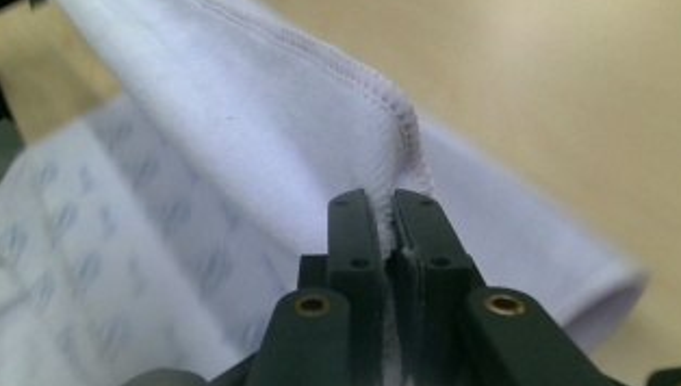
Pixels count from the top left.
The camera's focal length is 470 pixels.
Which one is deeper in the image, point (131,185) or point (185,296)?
Between point (185,296) and point (131,185), the object deeper in the scene is point (131,185).

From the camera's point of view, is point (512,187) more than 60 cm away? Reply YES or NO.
NO

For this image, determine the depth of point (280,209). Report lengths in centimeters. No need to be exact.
In camera coordinates, point (280,209) has a depth of 13 cm.

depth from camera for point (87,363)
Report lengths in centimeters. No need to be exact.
Point (87,363) is at a depth of 24 cm.

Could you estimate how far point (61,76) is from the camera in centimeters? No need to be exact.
From where the picture was taken, point (61,76) is about 43 cm away.

